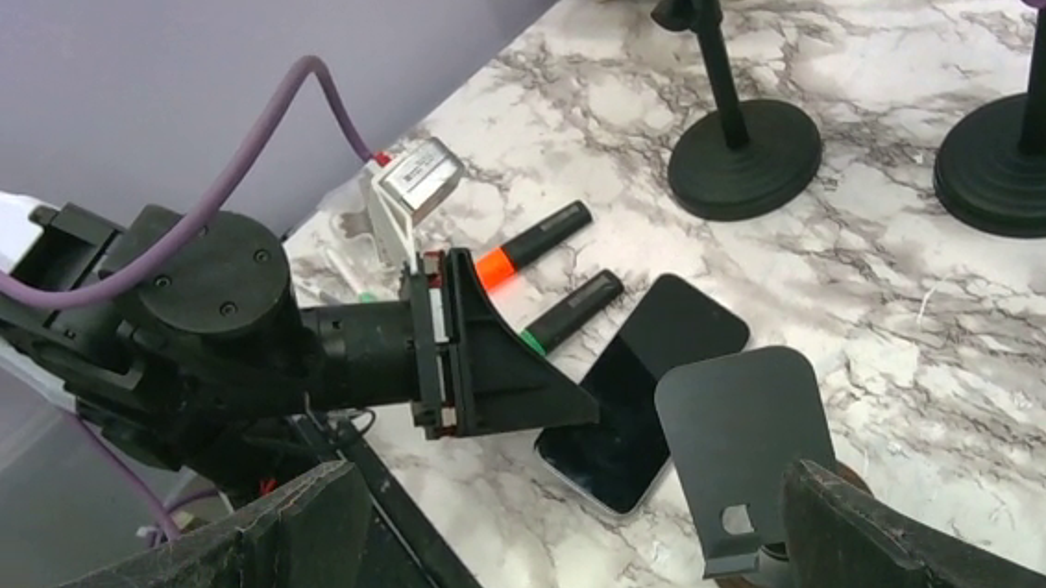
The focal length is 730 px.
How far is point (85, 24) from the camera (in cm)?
58.4
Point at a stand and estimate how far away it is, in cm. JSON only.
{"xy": [1041, 163], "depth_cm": 42.8}
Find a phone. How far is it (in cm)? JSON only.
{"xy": [614, 459], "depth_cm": 43.8}
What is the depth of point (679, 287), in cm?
48.8
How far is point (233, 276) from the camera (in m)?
0.306
